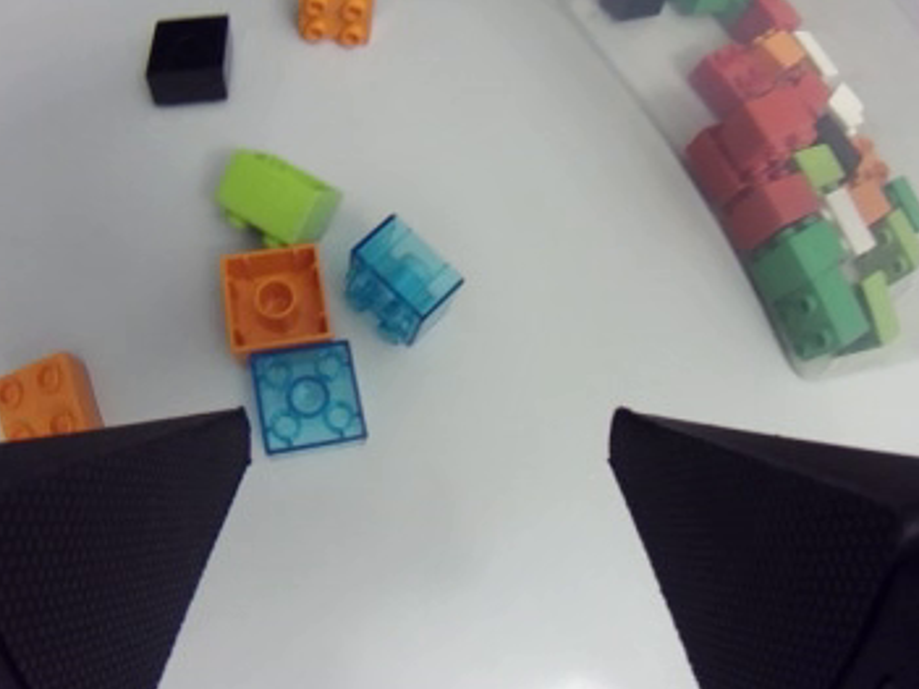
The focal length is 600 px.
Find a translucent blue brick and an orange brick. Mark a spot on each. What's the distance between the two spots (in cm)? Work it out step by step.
Translucent blue brick: pixel (399, 279), depth: about 17.9 cm
Orange brick: pixel (270, 279), depth: about 18.2 cm
Difference in the image plane: about 4.1 cm
Depth difference = 18.2 - 17.9 = 0.3 cm
Distance = sqrt(difference in the image plane^2 + depth difference^2) = sqrt(4.1^2 + 0.3^2) = 4.1 cm
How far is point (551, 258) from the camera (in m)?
0.227
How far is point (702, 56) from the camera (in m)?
0.215
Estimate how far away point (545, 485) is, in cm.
19.3
